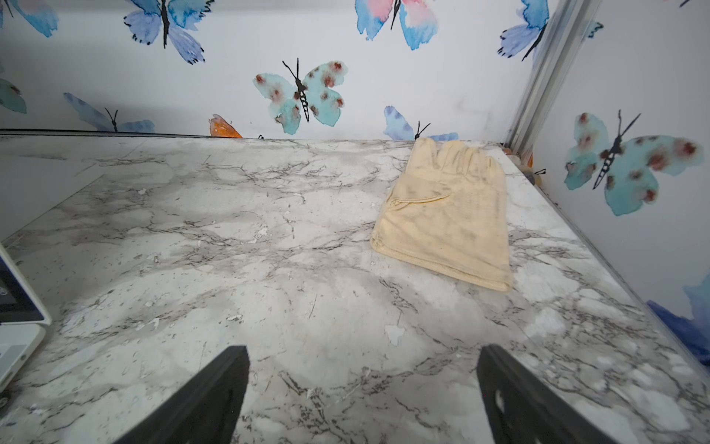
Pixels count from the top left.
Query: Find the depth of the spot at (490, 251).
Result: 9.6 inches
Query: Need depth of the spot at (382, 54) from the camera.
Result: 14.4 inches
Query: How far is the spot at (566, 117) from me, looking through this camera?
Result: 14.6 inches
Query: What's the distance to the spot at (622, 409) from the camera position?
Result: 6.4 inches
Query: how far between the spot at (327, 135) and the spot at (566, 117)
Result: 14.6 inches
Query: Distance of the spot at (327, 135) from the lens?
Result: 17.2 inches
